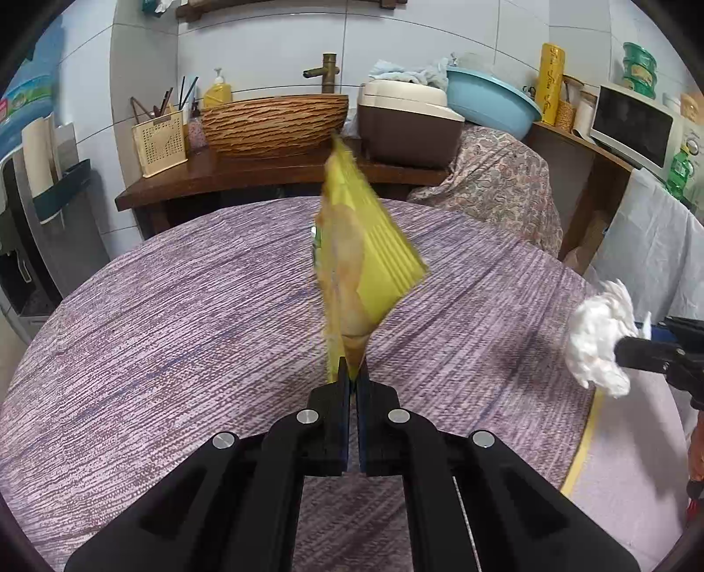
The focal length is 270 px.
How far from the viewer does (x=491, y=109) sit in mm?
506

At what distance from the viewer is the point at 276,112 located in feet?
1.427

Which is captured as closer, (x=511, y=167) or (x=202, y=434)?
(x=202, y=434)

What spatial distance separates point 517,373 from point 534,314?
79 mm

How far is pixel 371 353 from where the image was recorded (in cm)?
17.9

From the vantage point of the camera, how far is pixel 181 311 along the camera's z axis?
0.190 meters

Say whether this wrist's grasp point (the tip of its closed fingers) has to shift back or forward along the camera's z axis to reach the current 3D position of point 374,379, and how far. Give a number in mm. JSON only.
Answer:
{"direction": "forward", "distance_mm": 36}

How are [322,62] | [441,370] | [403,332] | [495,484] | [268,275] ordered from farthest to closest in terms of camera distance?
1. [322,62]
2. [268,275]
3. [403,332]
4. [441,370]
5. [495,484]

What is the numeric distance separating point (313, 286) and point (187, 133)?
74.8cm

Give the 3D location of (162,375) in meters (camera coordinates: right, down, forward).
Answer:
(-0.133, 0.057, 0.147)

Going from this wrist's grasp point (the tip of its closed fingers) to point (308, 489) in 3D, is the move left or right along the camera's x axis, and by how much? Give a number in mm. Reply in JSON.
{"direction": "left", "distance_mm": 23}

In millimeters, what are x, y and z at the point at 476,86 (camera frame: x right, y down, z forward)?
(315, -530, 483)

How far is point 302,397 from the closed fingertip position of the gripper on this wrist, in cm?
4.7

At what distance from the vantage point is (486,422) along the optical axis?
0.471ft

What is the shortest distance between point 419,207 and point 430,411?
0.921 feet

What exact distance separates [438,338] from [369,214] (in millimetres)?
148

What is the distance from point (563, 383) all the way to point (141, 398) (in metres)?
0.319

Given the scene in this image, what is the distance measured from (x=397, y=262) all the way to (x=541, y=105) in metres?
1.130

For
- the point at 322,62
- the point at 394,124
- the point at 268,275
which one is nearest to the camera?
the point at 268,275

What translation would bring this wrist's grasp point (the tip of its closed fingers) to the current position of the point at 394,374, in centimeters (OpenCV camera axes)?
(2.7, 1.8, 3.8)

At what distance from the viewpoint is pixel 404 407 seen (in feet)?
0.499

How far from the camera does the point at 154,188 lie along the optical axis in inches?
18.08

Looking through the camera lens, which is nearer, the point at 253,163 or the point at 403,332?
the point at 403,332

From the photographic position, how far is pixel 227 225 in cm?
28.8

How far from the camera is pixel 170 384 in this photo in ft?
0.474

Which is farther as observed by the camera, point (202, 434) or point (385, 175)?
point (385, 175)

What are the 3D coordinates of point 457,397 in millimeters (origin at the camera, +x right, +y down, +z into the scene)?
(68, 67, 158)
